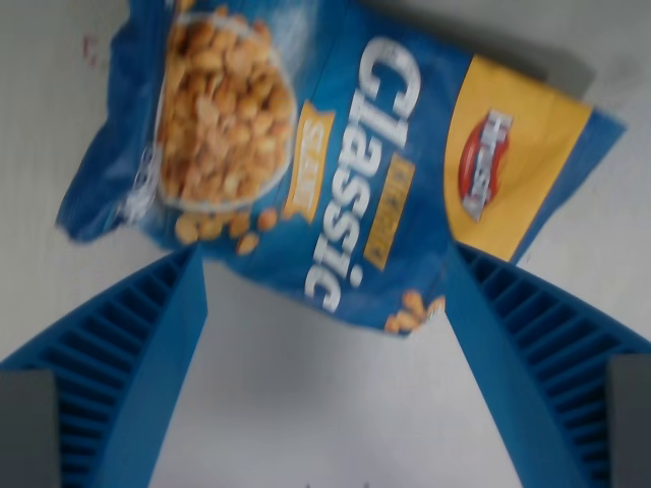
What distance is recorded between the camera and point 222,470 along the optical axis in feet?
1.241

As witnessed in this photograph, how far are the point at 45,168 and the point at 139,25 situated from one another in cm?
9.6

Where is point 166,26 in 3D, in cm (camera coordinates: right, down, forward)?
(-6.6, -9.2, 25.3)

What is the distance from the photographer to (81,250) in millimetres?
319

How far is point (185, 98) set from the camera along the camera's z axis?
0.282 m

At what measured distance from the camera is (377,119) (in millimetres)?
277

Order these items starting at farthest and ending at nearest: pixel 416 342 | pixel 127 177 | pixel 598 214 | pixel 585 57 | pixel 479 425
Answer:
pixel 479 425
pixel 416 342
pixel 598 214
pixel 585 57
pixel 127 177

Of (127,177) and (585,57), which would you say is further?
(585,57)

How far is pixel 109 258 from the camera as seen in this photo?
0.321 metres

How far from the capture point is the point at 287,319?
0.337 metres

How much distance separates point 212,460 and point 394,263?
177 mm

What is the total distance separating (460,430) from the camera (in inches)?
14.50

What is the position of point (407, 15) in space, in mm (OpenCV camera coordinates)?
(35, -106, 278)

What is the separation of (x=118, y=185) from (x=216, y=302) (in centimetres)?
9.3

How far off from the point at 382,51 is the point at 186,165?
0.106m

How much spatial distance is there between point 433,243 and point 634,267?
0.390 feet

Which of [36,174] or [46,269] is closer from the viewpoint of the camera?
[36,174]

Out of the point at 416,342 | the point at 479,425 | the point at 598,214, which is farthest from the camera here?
the point at 479,425

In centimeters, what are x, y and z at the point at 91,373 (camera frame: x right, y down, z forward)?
(-4.1, 2.1, 10.6)

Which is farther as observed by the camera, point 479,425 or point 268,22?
point 479,425

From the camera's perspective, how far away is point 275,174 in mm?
295

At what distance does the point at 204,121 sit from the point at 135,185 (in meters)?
0.046

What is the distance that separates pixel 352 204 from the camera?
0.968ft
